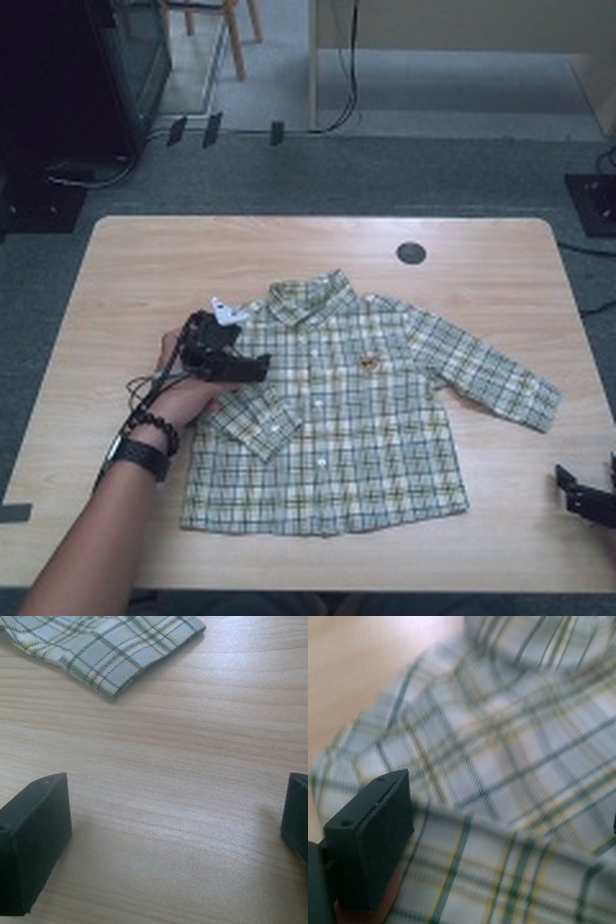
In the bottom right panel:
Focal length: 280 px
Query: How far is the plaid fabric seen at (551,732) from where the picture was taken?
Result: Looking through the camera, the plaid fabric seen at (551,732) is about 4.9 inches away.
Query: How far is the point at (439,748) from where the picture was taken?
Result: Looking through the camera, the point at (439,748) is about 5.0 inches away.
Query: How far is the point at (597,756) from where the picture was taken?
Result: Looking through the camera, the point at (597,756) is about 4.6 inches away.
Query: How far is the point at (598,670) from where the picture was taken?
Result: Looking through the camera, the point at (598,670) is about 5.4 inches away.
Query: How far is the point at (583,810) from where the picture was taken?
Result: Looking through the camera, the point at (583,810) is about 4.3 inches away.
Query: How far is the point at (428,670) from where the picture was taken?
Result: Looking through the camera, the point at (428,670) is about 5.9 inches away.
